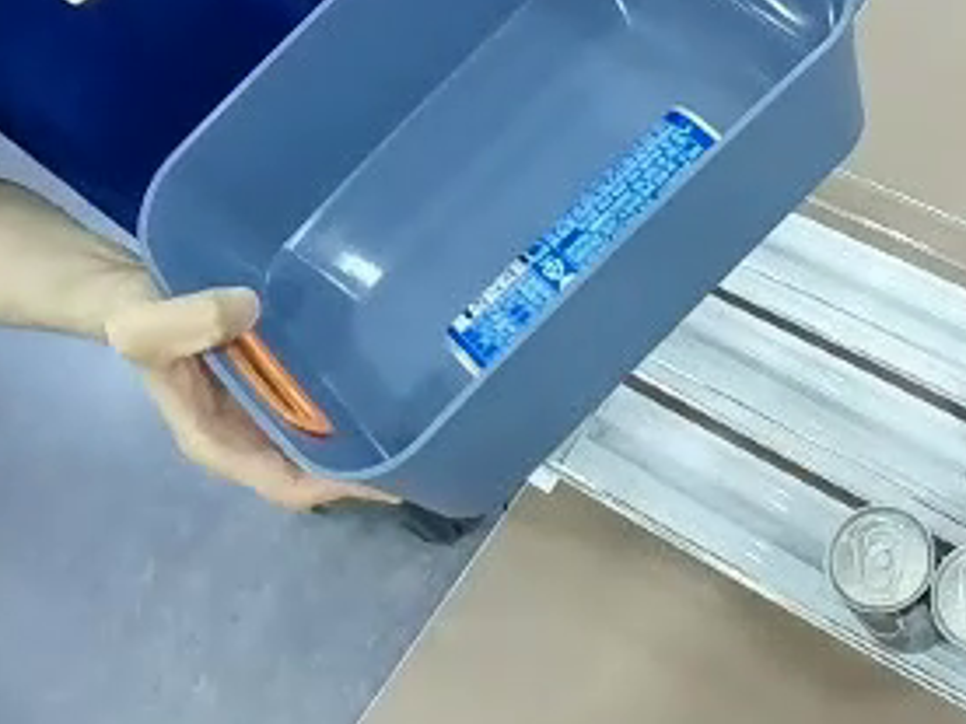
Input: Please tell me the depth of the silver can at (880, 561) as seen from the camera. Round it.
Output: 57 centimetres
